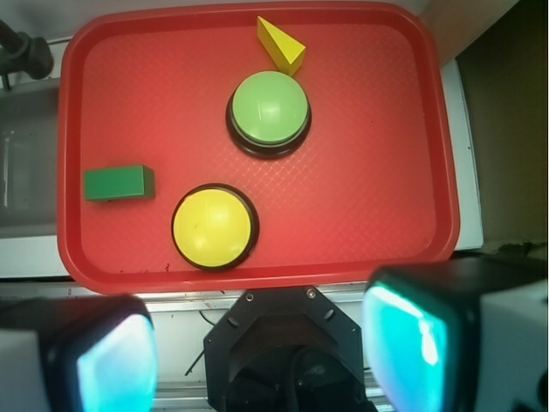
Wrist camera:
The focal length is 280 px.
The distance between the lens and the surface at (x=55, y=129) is 30.2 centimetres.
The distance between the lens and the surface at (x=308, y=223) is 28.4 centimetres.
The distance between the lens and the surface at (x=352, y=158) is 29.0 centimetres.
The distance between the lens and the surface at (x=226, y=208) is 25.0 centimetres.
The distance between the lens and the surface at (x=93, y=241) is 28.3 centimetres.
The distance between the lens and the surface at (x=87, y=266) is 27.6 centimetres.
